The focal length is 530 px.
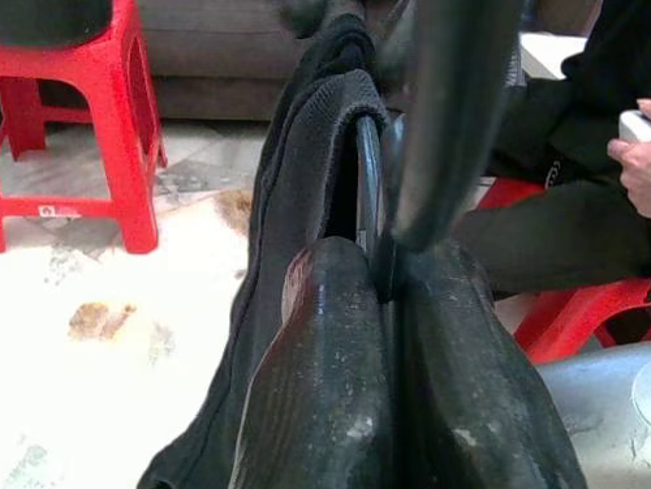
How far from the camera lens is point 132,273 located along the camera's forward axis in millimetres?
1003

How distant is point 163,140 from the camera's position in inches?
50.02

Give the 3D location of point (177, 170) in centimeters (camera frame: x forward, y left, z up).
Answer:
(121.7, 34.3, 17.2)

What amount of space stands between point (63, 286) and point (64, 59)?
0.40m

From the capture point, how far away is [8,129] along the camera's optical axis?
3.540 feet

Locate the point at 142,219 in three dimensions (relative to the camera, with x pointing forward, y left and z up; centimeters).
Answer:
(99.5, 34.6, 4.7)

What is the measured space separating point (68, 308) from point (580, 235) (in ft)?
2.71

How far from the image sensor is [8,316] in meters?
0.90

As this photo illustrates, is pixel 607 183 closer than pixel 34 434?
Yes

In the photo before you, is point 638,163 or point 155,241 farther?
point 155,241

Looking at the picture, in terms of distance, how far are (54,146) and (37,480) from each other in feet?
2.31

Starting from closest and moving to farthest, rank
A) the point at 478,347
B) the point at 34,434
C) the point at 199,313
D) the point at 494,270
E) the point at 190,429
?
1. the point at 478,347
2. the point at 190,429
3. the point at 494,270
4. the point at 34,434
5. the point at 199,313

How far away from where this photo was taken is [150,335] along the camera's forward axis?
0.93 meters

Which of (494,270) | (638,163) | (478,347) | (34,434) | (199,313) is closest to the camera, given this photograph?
(478,347)

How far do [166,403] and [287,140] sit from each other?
2.666 feet

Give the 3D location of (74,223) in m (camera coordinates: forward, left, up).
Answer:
(1.049, 0.499, 0.042)

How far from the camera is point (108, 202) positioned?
953 millimetres

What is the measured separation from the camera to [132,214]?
0.98 m

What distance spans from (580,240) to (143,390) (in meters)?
0.69

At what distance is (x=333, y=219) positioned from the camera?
0.393 ft

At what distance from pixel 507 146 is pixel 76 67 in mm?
658

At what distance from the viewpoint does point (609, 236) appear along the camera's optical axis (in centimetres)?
59.5
